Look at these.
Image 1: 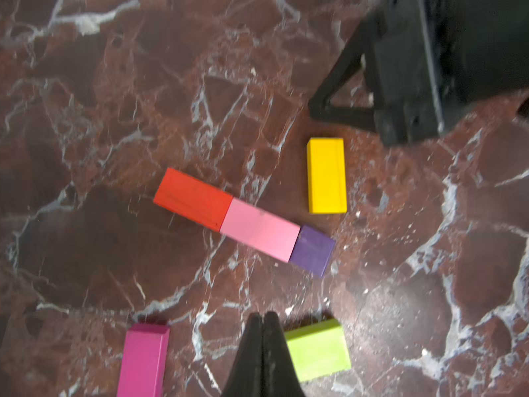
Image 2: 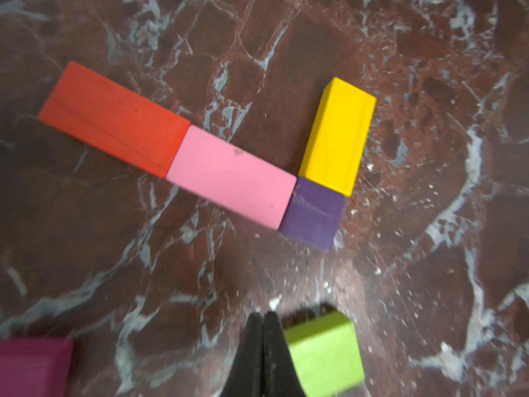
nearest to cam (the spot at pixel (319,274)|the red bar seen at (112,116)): red bar seen at (112,116)
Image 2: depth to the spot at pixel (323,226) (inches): 4.7
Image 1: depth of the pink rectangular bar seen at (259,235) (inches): 7.1
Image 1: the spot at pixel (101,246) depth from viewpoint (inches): 7.5
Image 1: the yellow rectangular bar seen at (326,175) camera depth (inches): 7.4
